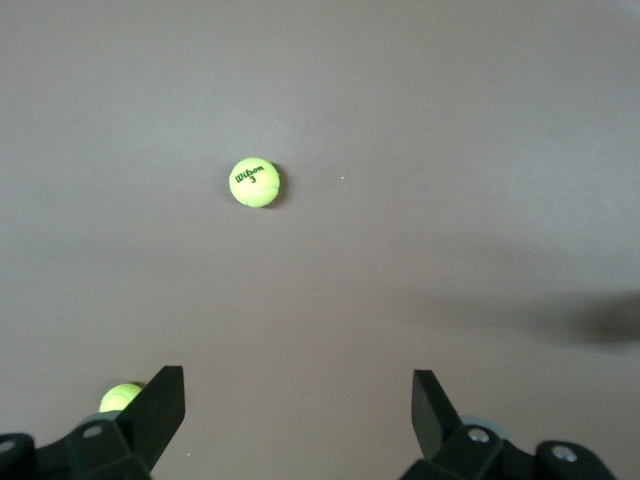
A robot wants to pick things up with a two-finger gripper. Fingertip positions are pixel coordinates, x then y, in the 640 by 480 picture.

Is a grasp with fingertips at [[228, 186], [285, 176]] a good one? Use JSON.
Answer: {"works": true}

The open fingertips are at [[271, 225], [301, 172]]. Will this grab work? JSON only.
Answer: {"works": false, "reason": "misses"}

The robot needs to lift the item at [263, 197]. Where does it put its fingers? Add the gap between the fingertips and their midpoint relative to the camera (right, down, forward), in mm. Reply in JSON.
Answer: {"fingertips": [[255, 213], [258, 151]], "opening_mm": 86, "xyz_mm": [-93, -86, 547]}

